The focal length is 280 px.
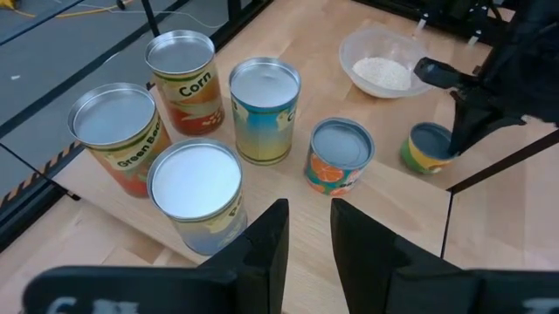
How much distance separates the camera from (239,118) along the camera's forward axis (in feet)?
0.90

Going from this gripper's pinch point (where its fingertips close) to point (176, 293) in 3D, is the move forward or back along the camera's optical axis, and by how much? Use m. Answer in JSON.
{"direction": "back", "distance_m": 0.074}

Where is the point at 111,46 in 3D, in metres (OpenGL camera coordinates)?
(-1.122, 0.745, -1.840)

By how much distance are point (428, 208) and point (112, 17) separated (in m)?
2.45

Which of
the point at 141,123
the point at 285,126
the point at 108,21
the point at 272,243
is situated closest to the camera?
the point at 272,243

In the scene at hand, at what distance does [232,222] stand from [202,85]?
0.478 ft

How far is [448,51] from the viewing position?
569 mm

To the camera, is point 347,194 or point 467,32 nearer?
point 347,194

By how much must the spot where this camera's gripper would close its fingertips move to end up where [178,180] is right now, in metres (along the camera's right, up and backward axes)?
(-0.086, 0.004, -0.097)

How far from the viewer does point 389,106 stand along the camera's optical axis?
470 mm

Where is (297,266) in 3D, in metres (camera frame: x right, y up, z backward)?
(0.015, -0.106, -0.281)

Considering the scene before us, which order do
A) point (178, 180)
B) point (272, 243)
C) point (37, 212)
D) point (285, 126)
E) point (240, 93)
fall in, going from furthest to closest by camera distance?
point (37, 212) → point (285, 126) → point (240, 93) → point (178, 180) → point (272, 243)

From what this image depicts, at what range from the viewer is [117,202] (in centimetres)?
29.7

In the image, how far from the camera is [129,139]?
221 millimetres

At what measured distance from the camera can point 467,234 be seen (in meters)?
0.35

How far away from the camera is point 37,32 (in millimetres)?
1873

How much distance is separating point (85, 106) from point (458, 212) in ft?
1.44

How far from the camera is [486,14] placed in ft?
1.98

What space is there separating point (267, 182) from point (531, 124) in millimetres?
466

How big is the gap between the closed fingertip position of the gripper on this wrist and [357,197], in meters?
0.23

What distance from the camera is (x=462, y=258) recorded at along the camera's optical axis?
33.7 centimetres

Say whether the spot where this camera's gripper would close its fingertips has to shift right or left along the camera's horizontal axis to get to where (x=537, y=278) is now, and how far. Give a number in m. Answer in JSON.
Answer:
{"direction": "right", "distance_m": 0.022}

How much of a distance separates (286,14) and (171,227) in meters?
0.52

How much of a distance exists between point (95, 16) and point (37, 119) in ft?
3.24

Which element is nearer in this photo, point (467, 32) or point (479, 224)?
point (479, 224)

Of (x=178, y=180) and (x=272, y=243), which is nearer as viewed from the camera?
(x=272, y=243)

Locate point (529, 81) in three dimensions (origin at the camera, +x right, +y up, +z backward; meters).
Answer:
(0.222, 0.070, -0.250)
